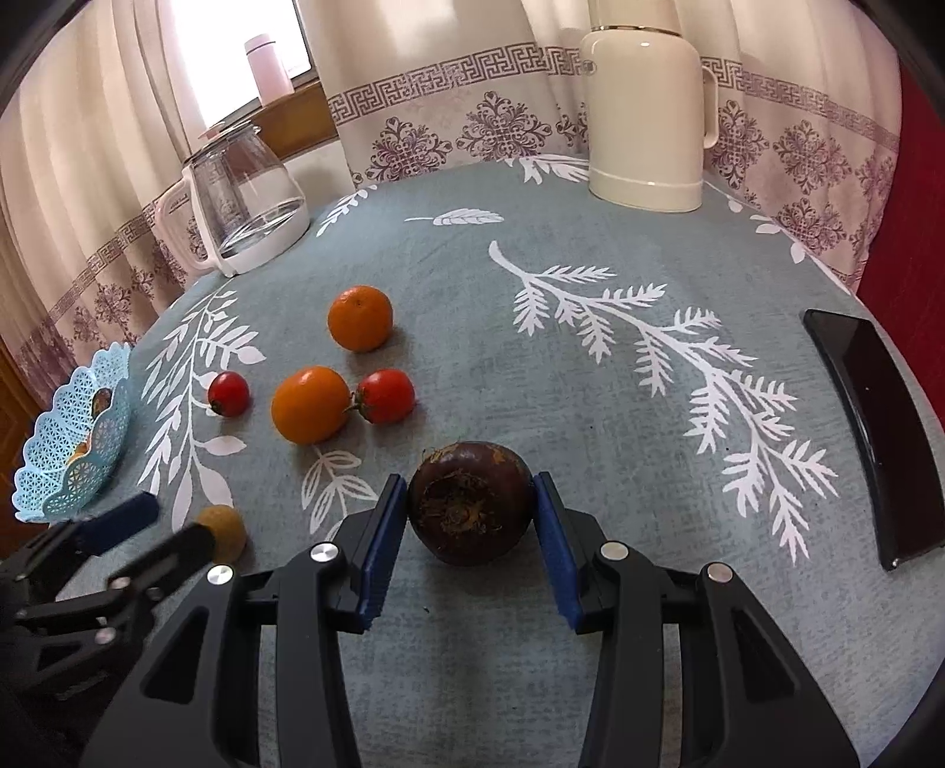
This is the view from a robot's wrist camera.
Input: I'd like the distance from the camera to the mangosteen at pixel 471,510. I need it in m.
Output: 0.107m.
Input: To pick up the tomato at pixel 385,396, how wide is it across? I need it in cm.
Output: 2.9cm.
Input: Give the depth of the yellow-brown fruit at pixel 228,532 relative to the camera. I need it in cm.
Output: 12.9cm.
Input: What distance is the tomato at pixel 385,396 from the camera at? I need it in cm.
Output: 16.2cm.
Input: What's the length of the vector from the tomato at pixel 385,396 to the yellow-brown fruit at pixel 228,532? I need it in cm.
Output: 10.0cm.
